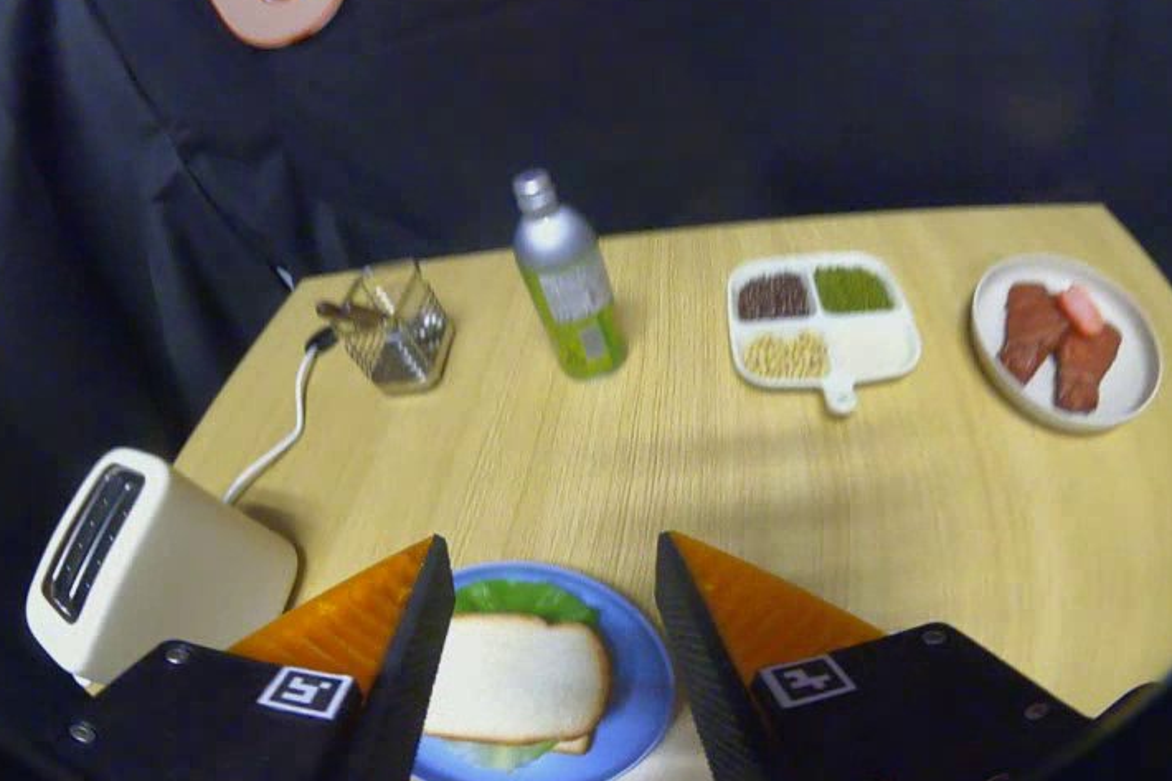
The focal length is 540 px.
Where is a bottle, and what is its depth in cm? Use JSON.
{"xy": [568, 276], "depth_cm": 38.8}
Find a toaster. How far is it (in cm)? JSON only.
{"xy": [152, 565], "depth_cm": 24.3}
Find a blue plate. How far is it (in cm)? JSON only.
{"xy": [641, 699], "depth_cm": 23.3}
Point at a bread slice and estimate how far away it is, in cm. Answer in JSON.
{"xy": [519, 679], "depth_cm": 25.2}
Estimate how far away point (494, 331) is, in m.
0.57
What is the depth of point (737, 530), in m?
0.32
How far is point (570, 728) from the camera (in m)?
0.22
